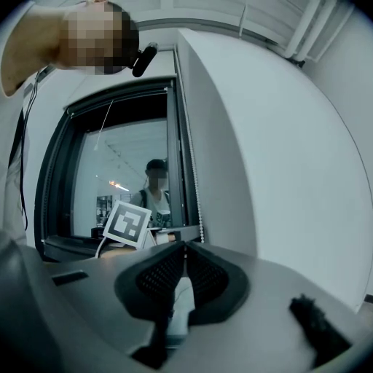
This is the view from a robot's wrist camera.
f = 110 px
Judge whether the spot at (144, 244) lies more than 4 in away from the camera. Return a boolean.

true

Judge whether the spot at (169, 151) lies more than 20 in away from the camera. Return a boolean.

false

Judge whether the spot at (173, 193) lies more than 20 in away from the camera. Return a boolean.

false

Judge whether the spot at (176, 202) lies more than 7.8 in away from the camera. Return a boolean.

true

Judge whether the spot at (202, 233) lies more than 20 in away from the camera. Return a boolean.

false

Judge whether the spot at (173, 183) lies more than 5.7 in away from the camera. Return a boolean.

true

